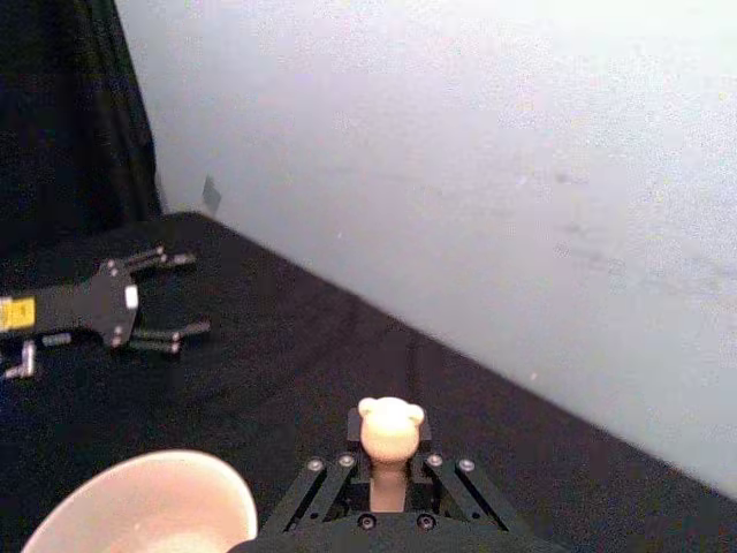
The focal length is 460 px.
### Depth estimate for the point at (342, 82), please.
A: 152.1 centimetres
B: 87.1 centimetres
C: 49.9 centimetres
C

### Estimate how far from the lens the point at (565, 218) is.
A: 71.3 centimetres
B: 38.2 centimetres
B

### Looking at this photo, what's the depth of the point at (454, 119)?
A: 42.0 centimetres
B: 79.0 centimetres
A

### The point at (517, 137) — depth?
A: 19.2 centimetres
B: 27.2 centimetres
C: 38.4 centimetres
C

